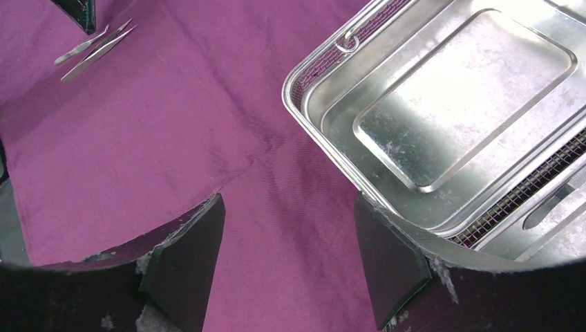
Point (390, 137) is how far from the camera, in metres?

0.27

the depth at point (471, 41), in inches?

11

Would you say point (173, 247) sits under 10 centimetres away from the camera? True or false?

true

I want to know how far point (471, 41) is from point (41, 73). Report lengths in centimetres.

56

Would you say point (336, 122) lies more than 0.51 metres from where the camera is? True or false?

false

